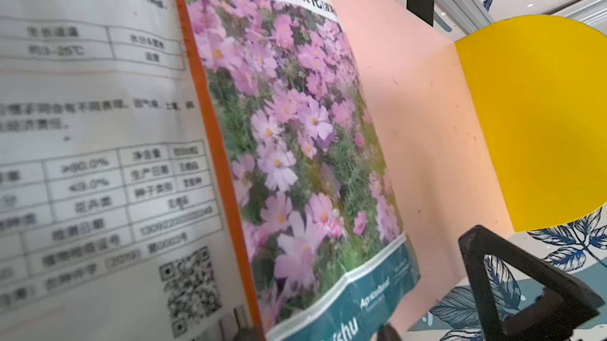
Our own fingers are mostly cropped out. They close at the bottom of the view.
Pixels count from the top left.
| TCP delta to the white-and-orange packet @ x=2, y=106 | Left 2.4 in, up 2.5 in, forward 0.1 in |
